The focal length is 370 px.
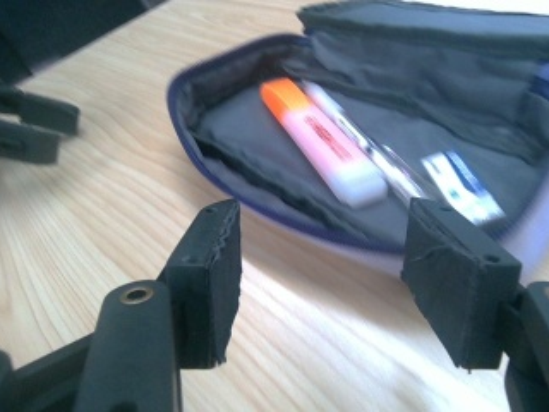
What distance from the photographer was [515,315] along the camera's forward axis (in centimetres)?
6.5

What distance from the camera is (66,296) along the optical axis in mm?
204

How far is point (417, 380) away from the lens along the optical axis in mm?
134

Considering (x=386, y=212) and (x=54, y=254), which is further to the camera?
(x=54, y=254)

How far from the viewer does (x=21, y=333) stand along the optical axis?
0.194 meters

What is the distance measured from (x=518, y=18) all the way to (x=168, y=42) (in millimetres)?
323

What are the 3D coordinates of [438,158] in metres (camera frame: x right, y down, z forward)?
(0.081, -0.023, 0.180)

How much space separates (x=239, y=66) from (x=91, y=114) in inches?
6.12

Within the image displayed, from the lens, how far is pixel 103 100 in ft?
1.136

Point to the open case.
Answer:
[530, 232]

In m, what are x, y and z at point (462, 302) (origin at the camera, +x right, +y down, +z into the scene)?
(0.037, 0.019, 0.072)

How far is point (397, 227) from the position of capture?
0.550 feet

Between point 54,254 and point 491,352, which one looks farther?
point 54,254

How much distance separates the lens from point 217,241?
0.263 ft

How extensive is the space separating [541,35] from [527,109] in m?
0.034

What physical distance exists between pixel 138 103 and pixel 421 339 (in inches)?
11.40

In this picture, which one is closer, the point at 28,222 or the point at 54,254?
the point at 54,254

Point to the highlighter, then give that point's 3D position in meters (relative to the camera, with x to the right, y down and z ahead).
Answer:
(325, 145), at (0.027, -0.033, 0.199)

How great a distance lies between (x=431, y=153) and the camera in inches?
7.64
